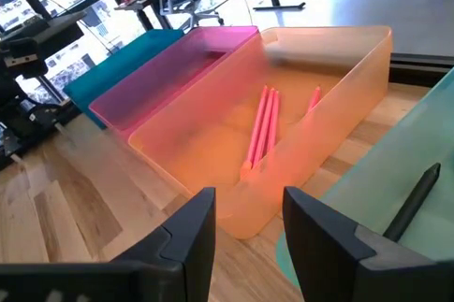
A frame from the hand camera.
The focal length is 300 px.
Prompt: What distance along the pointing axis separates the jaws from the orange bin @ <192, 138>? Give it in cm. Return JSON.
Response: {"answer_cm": 30.0}

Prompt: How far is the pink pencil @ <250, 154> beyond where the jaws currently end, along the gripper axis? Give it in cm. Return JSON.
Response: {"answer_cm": 22.0}

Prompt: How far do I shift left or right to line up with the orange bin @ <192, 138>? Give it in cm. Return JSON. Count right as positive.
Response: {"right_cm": -5.4}

